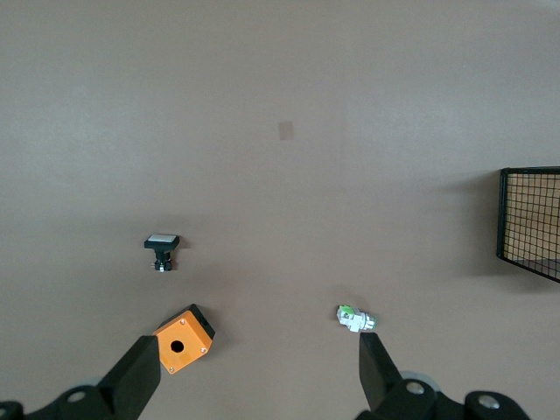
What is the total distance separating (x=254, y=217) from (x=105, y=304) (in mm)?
315

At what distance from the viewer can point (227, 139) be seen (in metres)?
0.569

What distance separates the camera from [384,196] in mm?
581

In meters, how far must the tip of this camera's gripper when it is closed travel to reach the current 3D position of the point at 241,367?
0.516

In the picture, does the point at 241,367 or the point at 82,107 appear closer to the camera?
the point at 82,107

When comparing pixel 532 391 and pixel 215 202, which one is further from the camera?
pixel 532 391

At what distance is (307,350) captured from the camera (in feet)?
2.033

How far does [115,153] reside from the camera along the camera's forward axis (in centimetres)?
57.2

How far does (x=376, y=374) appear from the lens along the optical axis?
12.1 cm

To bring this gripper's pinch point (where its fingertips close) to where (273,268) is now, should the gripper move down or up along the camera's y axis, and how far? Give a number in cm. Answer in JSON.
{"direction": "down", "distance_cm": 3.4}

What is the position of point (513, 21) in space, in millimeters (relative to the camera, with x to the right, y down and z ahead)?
(371, -310, 543)

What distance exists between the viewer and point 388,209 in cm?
58.4

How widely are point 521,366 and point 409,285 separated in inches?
10.46

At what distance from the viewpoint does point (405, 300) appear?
60.6cm

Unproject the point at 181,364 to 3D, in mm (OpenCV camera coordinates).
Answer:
(-165, 245, 549)

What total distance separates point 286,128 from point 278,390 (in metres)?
0.478

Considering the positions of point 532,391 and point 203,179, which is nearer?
point 203,179

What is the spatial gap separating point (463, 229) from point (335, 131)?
0.281m

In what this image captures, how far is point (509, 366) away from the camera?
2.046 ft

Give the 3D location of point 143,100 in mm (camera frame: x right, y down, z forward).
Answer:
(-232, -189, 560)

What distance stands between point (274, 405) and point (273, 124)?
0.515 meters

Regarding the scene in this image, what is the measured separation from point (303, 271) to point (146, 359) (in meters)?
0.474

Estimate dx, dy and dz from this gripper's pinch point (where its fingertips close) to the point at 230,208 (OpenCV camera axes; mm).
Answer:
(-79, -71, 420)

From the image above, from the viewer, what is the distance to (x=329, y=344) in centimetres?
61.8

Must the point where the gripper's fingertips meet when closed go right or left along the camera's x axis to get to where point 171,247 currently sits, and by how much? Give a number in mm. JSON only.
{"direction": "left", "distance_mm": 176}
